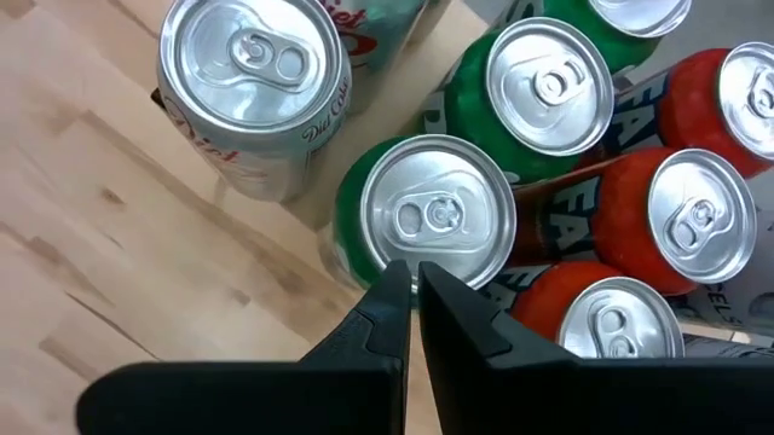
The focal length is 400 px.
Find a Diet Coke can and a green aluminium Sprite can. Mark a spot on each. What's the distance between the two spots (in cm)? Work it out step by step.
Diet Coke can: pixel (375, 22), depth ~ 15.2 cm
Green aluminium Sprite can: pixel (523, 97), depth ~ 14.3 cm
Offset in the image plane ~ 6.3 cm
Depth offset = 15.2 - 14.3 = 0.9 cm
Total distance = sqrt(offset in the image plane**2 + depth offset**2) = sqrt(6.3**2 + 0.9**2) = 6.4 cm
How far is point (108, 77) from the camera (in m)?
0.359
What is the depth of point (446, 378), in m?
0.077
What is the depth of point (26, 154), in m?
0.337
